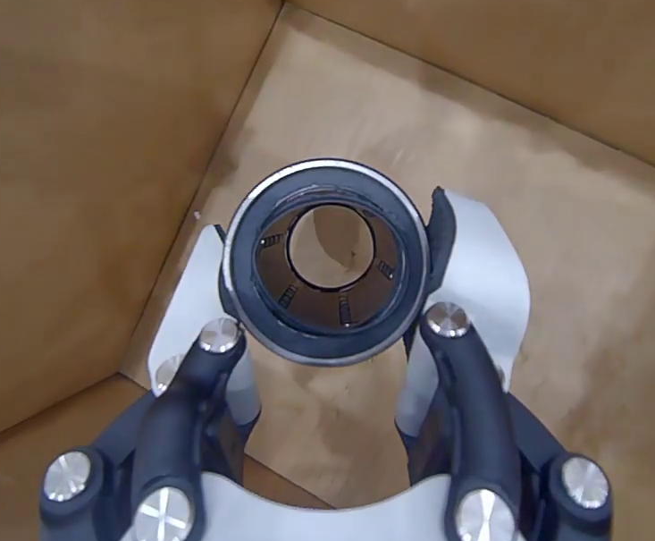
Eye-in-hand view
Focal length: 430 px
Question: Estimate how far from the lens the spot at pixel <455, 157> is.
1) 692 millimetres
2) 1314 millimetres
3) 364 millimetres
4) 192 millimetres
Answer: 4

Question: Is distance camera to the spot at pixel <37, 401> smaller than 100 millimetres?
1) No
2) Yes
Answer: 1

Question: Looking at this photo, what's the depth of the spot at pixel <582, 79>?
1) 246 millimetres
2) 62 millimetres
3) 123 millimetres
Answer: 3

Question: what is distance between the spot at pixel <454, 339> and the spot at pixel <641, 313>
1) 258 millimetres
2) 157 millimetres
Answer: 2

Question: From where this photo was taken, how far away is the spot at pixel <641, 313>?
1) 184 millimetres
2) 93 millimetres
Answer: 1

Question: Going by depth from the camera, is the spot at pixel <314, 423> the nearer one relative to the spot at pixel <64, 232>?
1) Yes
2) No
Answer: 2

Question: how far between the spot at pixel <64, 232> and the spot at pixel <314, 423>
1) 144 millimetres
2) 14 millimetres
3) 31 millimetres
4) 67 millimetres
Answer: 1

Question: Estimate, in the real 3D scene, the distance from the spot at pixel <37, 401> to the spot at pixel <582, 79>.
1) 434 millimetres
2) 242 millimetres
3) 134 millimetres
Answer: 2

